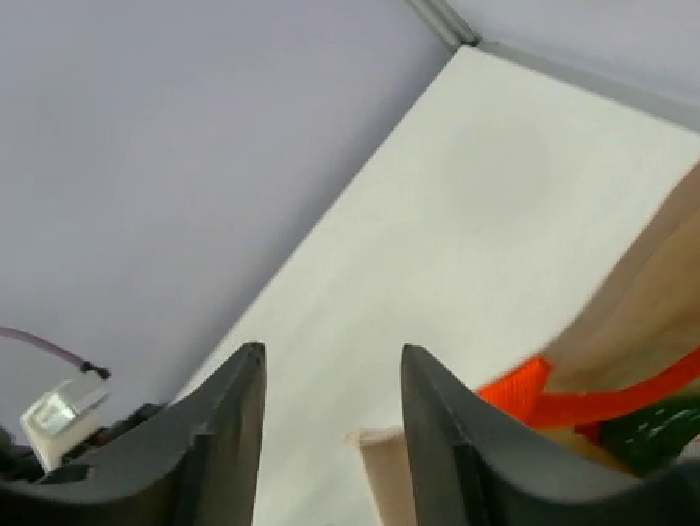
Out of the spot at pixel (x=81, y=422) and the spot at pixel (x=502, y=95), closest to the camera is the spot at pixel (x=81, y=422).
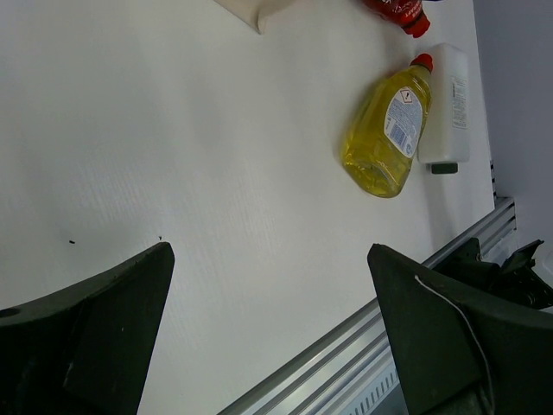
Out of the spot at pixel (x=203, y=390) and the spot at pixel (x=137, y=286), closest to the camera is the spot at pixel (x=137, y=286).
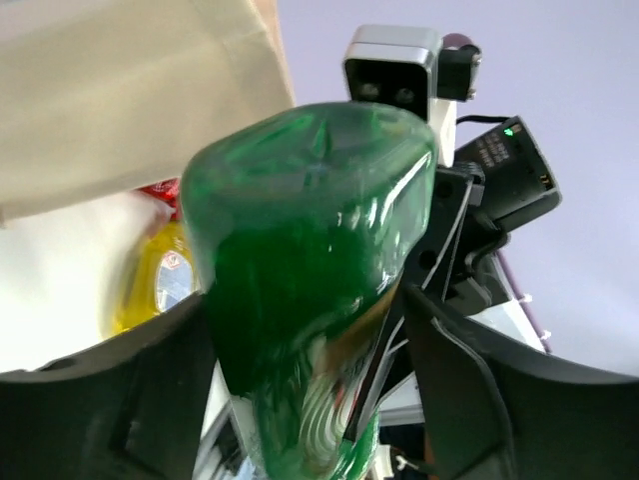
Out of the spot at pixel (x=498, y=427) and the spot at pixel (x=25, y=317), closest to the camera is the spot at pixel (x=498, y=427).
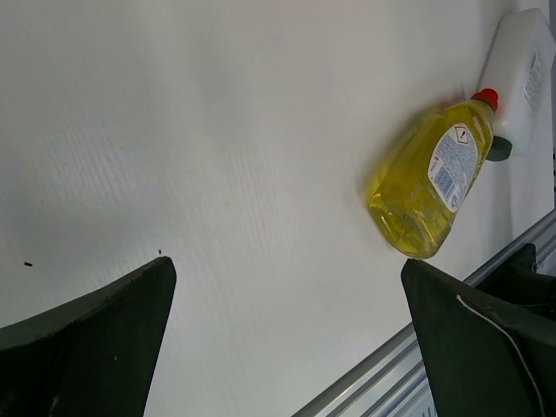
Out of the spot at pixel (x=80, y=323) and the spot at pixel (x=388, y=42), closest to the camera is the spot at pixel (x=80, y=323).
